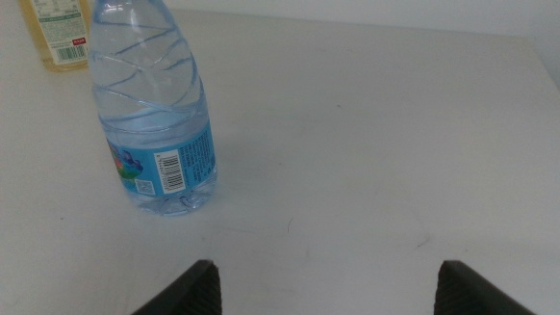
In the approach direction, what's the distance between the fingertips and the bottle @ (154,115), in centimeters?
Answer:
Still 14.2 centimeters.
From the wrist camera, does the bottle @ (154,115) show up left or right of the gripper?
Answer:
The answer is left.
